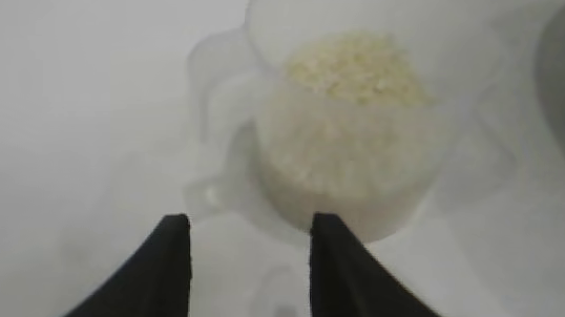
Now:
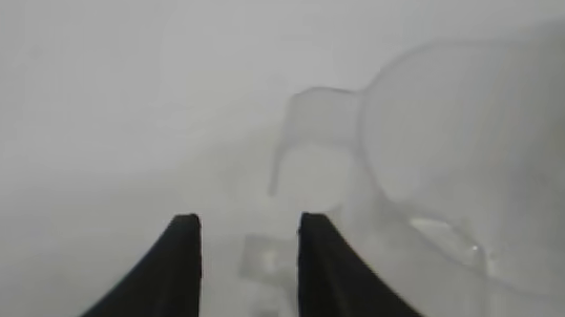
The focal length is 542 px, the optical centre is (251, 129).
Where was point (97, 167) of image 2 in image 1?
[81, 61]
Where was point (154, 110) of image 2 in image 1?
[132, 16]
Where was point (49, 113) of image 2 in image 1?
[41, 21]
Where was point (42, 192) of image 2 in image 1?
[35, 81]
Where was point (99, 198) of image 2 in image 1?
[83, 84]
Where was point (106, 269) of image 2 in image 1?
[89, 135]
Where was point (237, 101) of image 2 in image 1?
[205, 7]
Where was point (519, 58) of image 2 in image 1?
out of view
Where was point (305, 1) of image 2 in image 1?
out of view
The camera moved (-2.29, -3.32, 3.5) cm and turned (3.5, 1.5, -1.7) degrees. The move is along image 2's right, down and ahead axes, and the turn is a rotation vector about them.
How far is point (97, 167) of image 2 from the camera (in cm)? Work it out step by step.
In image 1: (81, 61)
Lens distortion: small
With the camera's turn undone = (81, 61) rotated by (-3.5, -1.5, 1.7) degrees = (68, 89)
Parallax in y = 89 - 167 = -78 px
Pixels from centre = 89 - 129 = -40 px
Depth = (focal length * move down - pixels from centre * move ahead) / parallax = (542 * (-3.32) - (-40) * 3.5) / (-78) = (-1799.44 - (-140)) / (-78) = -1659.44 / (-78) = 21.3 cm
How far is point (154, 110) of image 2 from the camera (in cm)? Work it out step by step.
In image 1: (132, 16)
Lens distortion: small
With the camera's turn undone = (132, 16) rotated by (-3.5, -1.5, 1.7) degrees = (121, 46)
Parallax in y = 46 - 110 = -64 px
Pixels from centre = 46 - 129 = -83 px
Depth = (focal length * move down - pixels from centre * move ahead) / parallax = (542 * (-3.32) - (-83) * 3.5) / (-64) = (-1799.44 - (-290.5)) / (-64) = -1508.94 / (-64) = 23.6 cm
